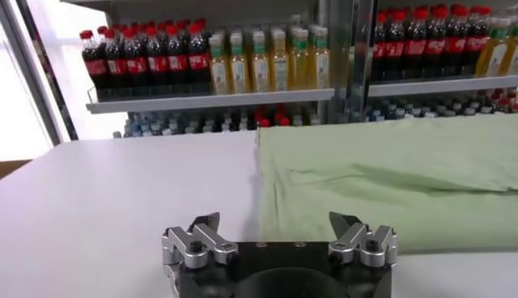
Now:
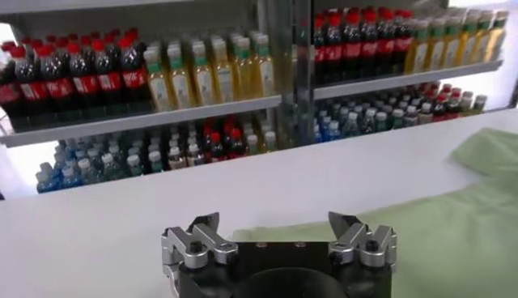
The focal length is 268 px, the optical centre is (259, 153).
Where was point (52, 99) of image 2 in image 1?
[129, 74]
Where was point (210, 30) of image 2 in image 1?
[272, 23]
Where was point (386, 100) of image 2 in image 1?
[450, 106]
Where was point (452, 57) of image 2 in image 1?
out of view
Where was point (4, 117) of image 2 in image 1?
[93, 88]
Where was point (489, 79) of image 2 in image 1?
out of view
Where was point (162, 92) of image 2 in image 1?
[221, 76]
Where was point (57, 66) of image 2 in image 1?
[137, 47]
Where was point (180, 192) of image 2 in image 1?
[229, 149]
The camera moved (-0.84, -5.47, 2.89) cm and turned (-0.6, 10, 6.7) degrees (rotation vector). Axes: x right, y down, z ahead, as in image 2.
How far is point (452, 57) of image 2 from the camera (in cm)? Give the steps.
In image 1: out of view, so can't triangulate
Depth ≈ 107.8 cm
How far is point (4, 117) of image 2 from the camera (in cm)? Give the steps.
In image 1: (93, 88)
Lens distortion: small
Corrected for the turn = (93, 88) rotated by (0.6, -10, -6.7) degrees = (11, 101)
Parallax in y = 101 - 117 = -16 px
Pixels from centre = 101 - 153 = -52 px
Depth = (focal length · move down - pixels from centre · move ahead) / parallax = (268 · (-5.47) - (-52) · 2.89) / (-16) = (-1465.96 - (-150.28)) / (-16) = -1315.68 / (-16) = 82.2 cm
